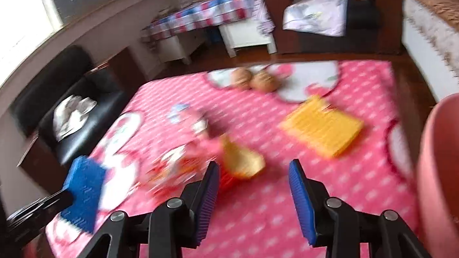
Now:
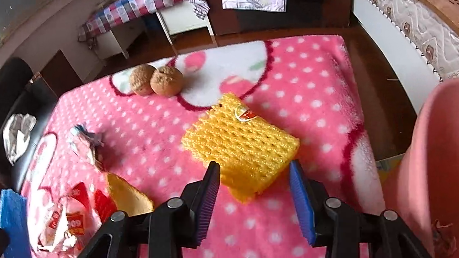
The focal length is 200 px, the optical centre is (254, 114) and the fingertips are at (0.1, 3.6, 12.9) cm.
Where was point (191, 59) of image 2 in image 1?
[284, 68]
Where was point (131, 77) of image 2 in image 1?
[232, 75]
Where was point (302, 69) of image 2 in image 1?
[362, 82]
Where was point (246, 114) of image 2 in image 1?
[328, 108]
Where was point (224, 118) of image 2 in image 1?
[312, 109]
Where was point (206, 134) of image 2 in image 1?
[299, 118]
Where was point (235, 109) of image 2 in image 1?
[320, 104]
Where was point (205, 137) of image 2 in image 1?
[298, 120]
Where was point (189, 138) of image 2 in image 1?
[286, 120]
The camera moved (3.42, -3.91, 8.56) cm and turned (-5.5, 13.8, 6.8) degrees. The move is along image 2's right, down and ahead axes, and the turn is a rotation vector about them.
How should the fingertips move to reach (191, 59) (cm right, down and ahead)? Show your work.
Same point in image 1: (284, 68)
Lens distortion: too large to triangulate
Depth ≈ 22.1 cm
Right of the camera ≈ -7.3 cm
Down from the camera ≈ -6.4 cm
From the fingertips = (right, down, depth) − fingertips = (-7.3, -6.4, 22.1) − (0.1, 3.6, 12.9) = (-7.4, -10.0, 9.2) cm
Would closing now pinch that exact spot? no
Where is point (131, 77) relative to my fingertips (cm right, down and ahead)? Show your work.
Same point in image 1: (232, 75)
Lens distortion: too large to triangulate
Depth ≈ 19.9 cm
Right of the camera ≈ -14.4 cm
Down from the camera ≈ -4.3 cm
From the fingertips = (right, down, depth) − fingertips = (-14.4, -4.3, 19.9) − (0.1, 3.6, 12.9) = (-14.5, -7.9, 7.0) cm
Would closing now pinch that exact spot? no
